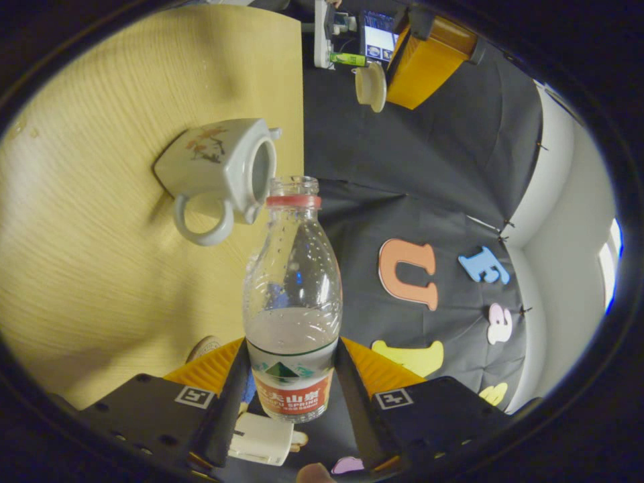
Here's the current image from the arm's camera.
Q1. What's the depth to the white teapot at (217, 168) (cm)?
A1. Around 7.4 cm.

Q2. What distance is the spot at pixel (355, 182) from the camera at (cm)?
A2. Around 114.2 cm.

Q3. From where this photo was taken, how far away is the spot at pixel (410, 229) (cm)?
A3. Around 98.4 cm.

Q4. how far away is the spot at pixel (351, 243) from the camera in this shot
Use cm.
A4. Around 85.8 cm.

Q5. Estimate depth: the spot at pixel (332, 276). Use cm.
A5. Around 10.9 cm.

